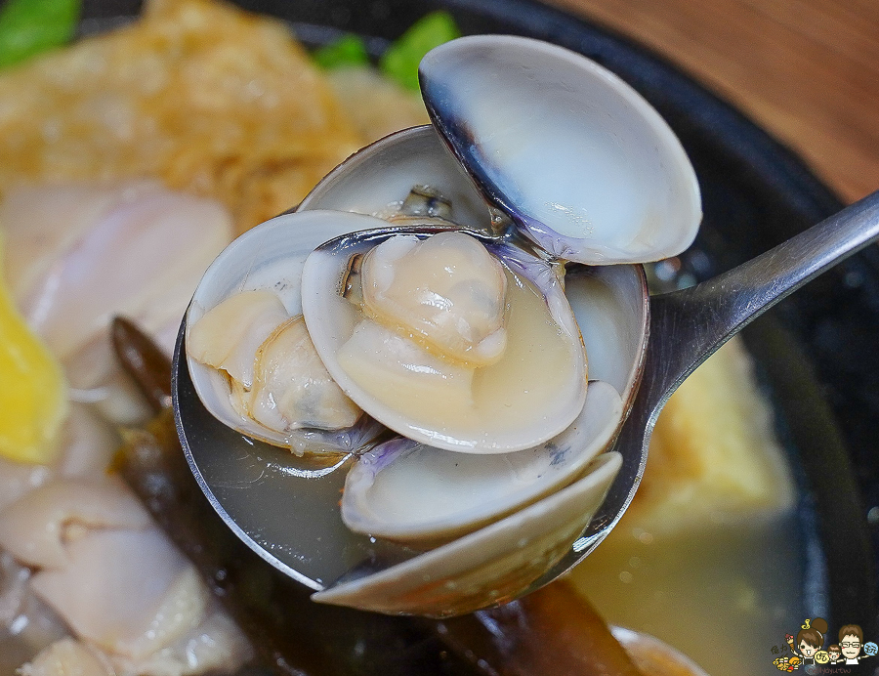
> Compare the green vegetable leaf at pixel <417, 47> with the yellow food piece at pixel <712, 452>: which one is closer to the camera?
The yellow food piece
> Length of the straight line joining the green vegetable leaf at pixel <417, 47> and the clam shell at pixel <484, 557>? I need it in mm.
129 mm
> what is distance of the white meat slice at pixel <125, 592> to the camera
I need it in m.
0.167 m
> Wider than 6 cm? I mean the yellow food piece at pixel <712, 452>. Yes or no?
No
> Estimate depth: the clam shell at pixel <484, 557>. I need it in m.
0.118 m
